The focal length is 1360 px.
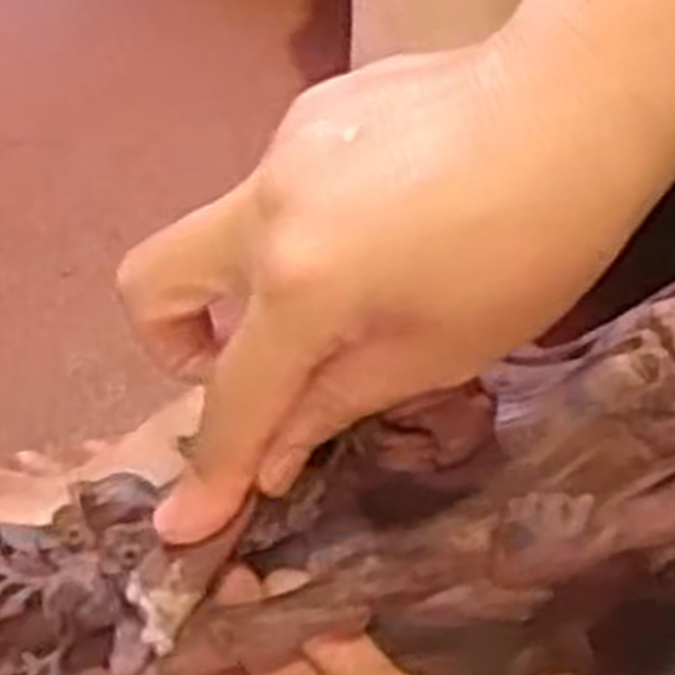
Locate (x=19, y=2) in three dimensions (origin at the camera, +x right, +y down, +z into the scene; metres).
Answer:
(-0.140, -0.147, 0.582)

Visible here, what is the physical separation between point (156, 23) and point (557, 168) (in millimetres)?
341

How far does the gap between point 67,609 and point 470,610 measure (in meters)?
0.101

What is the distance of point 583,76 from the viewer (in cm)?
28.9

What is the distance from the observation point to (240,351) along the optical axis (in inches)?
12.06

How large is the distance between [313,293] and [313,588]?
87mm

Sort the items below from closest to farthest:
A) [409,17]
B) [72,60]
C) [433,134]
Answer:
[433,134]
[409,17]
[72,60]

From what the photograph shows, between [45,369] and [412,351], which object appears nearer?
[412,351]

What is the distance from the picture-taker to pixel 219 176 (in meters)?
0.569

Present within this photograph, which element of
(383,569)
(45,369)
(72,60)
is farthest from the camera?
(72,60)

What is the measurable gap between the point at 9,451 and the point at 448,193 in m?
0.273

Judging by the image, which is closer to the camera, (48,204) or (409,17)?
(409,17)

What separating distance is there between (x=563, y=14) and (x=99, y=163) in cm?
30.1

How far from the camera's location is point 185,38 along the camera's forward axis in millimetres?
587

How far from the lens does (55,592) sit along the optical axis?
13.67 inches

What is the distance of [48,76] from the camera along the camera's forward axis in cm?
57.2

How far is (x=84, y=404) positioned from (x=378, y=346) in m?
0.239

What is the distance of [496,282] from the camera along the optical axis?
0.963 ft

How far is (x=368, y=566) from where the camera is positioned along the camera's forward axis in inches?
13.33

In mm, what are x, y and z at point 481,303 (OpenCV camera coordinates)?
(31, -7, 296)

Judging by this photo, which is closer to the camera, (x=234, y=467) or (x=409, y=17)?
(x=234, y=467)

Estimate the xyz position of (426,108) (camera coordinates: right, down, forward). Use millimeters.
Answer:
(20, -51, 304)

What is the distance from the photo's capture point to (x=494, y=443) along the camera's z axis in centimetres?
36.7
